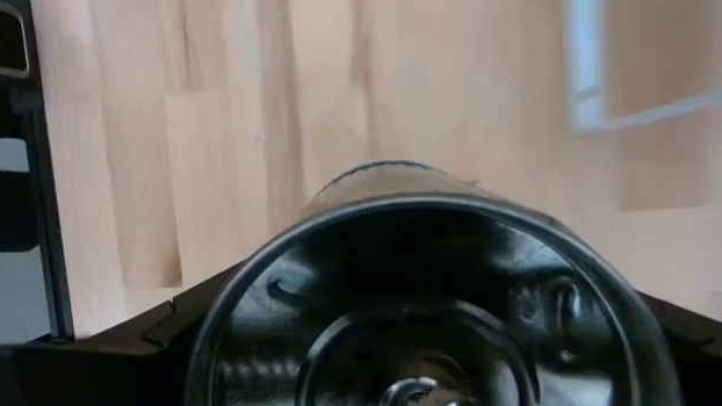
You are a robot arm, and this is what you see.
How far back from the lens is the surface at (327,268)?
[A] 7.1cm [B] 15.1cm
[A] 7.1cm
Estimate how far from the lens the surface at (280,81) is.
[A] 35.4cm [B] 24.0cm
[B] 24.0cm
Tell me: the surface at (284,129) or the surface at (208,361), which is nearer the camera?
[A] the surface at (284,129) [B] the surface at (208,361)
[B] the surface at (208,361)
